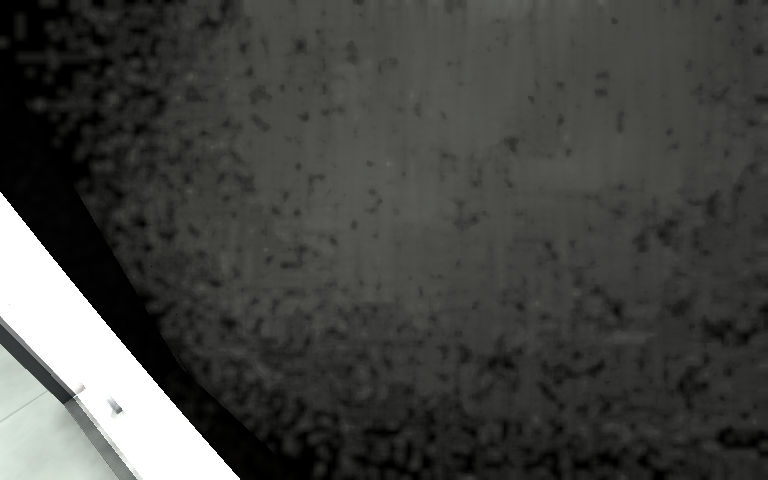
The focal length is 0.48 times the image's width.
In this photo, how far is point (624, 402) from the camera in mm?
154

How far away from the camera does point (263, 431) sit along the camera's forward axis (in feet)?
2.09

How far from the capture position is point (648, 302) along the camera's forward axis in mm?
126

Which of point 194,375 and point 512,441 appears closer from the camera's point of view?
point 512,441

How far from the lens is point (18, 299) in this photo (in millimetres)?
535

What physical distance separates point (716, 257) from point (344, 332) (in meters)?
0.21

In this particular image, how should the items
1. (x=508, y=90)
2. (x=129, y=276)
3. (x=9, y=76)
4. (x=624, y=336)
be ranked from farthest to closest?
(x=129, y=276) > (x=9, y=76) > (x=624, y=336) > (x=508, y=90)

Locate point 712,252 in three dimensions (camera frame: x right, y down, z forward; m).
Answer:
(0.094, 0.004, 0.108)

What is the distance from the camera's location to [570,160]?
118mm

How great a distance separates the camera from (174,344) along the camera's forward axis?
0.72 m

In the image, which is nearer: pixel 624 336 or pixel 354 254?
pixel 624 336

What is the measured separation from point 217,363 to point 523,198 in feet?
1.89

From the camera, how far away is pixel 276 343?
1.211ft

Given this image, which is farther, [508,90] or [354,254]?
[354,254]

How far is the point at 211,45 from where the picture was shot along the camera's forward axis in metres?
0.19

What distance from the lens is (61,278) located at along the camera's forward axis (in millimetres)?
18

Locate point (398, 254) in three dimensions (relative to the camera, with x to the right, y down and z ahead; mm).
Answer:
(7, 7, 190)

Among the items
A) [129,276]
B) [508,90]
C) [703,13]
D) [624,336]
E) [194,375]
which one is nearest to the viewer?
[703,13]

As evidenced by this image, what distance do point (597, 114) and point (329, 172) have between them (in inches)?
4.75

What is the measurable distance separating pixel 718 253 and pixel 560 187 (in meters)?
0.05

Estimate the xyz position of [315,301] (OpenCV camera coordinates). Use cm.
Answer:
(-5.0, 4.4, 27.2)

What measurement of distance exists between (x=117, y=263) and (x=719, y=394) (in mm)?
752

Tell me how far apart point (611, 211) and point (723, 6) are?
0.06 meters
